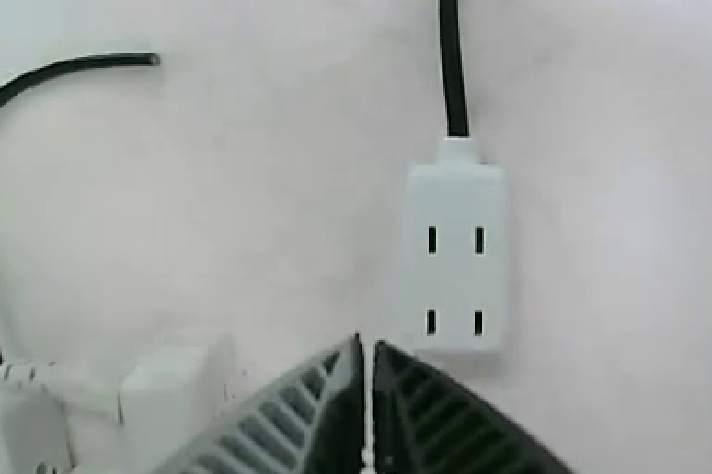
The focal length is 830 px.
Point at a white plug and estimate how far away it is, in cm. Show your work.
Pixel: (453, 252)
Edge pixels: (448, 354), (464, 138)
Size in the image = sqrt((464 - 448)^2 + (354 - 138)^2) = 217 px
Physical size ≈ 5.8 cm
Depth = focal length * physical size / size in the image = 830 * 5.8 / 217 = 22.2 cm
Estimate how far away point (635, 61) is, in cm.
19.8
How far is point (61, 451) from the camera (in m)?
0.234
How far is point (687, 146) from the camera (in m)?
0.204
